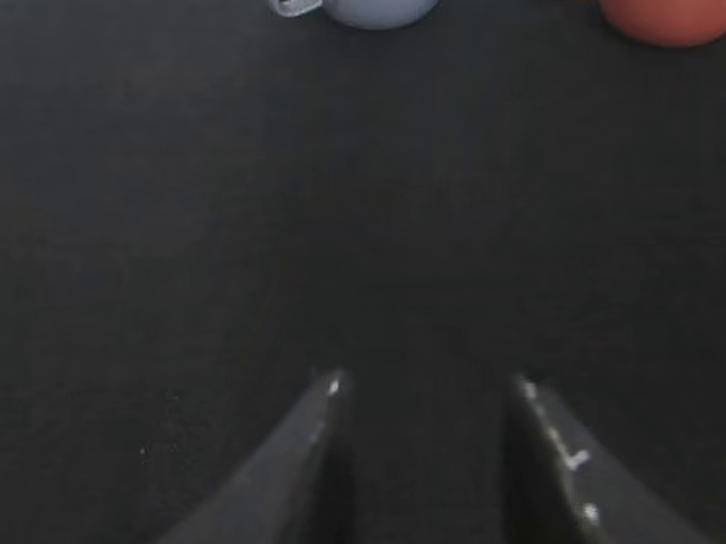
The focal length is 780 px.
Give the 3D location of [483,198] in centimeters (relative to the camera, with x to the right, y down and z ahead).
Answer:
(6.0, -3.7, 38.3)

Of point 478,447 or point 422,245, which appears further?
point 422,245

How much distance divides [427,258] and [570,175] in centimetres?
9.0

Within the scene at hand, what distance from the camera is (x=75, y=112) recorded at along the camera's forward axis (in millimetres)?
451

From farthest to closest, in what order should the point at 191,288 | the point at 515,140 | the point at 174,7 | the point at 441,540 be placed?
1. the point at 174,7
2. the point at 515,140
3. the point at 191,288
4. the point at 441,540

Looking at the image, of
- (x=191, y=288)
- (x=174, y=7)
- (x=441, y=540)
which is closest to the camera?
(x=441, y=540)

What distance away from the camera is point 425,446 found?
0.30m

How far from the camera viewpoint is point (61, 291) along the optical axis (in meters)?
0.37

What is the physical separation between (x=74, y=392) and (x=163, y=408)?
0.04m

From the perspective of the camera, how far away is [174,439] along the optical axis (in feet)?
1.04

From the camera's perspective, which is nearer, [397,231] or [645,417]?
[645,417]

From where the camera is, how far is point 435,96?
0.44 m

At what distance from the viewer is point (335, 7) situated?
0.47 meters

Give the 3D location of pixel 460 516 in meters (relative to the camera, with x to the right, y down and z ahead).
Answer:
(0.035, 0.088, 0.287)

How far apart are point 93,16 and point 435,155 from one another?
0.26 metres

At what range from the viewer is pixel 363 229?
37.7cm

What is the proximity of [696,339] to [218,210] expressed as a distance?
229mm

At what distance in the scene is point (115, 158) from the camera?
1.388 feet

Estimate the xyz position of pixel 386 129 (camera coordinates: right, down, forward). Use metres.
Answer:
(0.012, -0.078, 0.422)

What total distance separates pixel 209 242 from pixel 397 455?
0.470 ft

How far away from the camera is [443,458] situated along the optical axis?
0.987 ft

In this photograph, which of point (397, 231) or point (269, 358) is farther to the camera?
point (397, 231)

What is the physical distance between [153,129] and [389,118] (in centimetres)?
13.0
